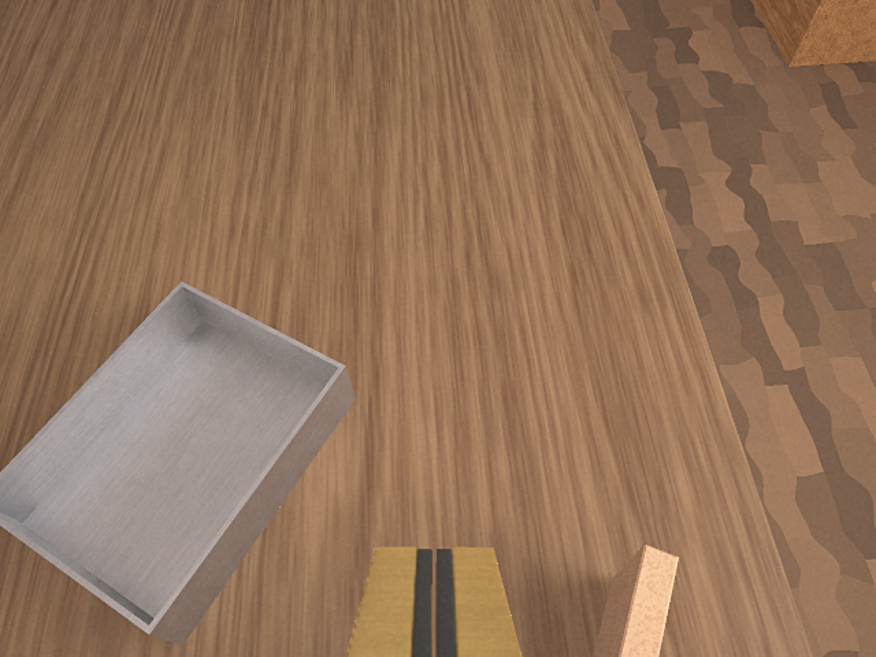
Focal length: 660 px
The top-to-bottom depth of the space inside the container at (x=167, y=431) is 1.4 inches.
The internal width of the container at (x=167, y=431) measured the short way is 4.1 inches.
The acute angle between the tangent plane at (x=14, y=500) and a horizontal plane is 90 degrees.
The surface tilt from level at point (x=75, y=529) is 0 degrees.
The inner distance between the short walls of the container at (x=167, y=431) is 5.4 inches.
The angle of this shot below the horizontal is 58 degrees.
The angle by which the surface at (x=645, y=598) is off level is 0 degrees.
